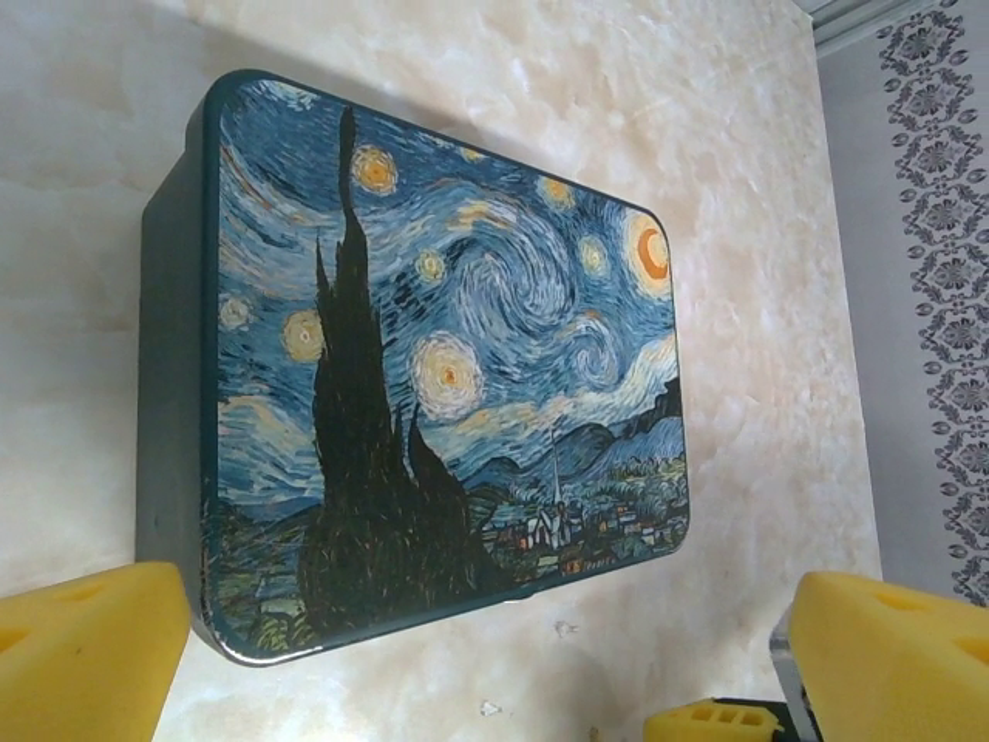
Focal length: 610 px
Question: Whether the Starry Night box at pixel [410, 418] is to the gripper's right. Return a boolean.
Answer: false

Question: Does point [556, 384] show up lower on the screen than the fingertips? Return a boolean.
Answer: false

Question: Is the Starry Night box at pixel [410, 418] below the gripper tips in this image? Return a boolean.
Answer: false

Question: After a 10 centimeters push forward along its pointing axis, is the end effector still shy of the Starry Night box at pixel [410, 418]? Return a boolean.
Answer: false

